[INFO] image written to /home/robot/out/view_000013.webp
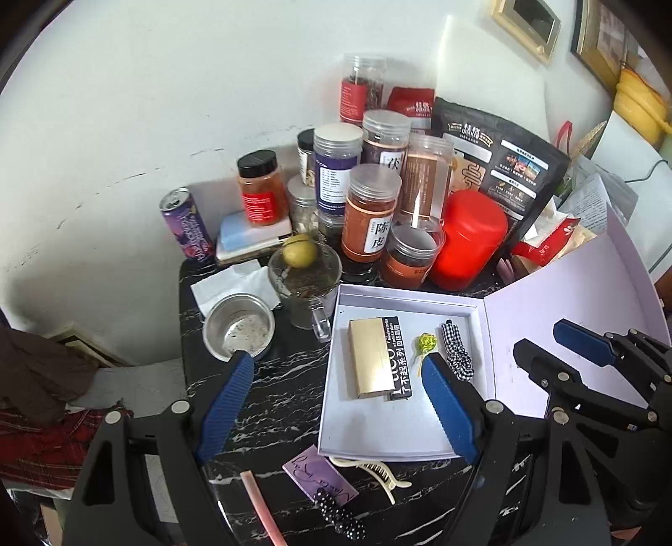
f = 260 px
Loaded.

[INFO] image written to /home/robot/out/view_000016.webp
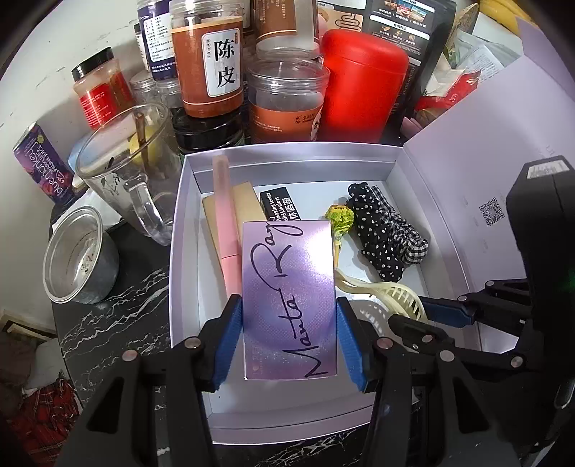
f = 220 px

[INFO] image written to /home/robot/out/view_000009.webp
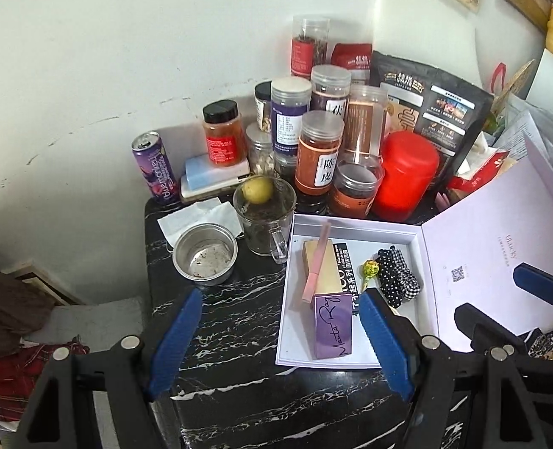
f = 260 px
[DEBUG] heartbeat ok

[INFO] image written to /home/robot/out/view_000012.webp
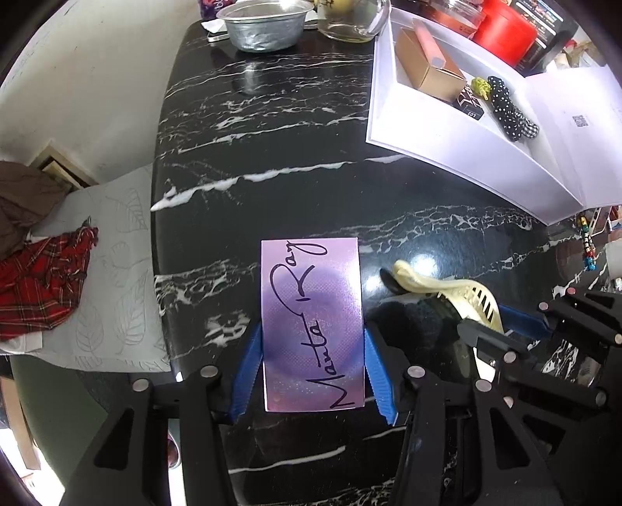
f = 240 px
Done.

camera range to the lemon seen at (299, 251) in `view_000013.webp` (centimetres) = 38.8
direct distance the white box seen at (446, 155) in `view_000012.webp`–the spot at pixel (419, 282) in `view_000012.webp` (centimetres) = 10.1
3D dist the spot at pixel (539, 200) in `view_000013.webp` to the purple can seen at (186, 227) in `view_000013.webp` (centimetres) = 56.7
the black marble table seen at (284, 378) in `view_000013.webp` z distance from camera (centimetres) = 33.6
